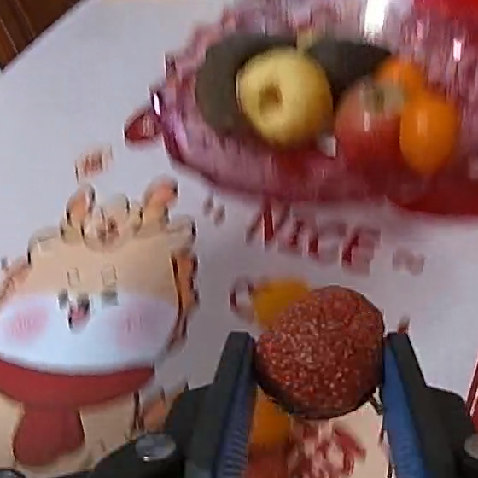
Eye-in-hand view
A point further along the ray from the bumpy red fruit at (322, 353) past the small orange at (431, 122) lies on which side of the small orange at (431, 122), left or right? right
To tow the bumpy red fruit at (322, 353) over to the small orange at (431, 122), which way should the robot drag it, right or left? right
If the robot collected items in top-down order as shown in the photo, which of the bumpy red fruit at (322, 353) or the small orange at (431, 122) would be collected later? the bumpy red fruit
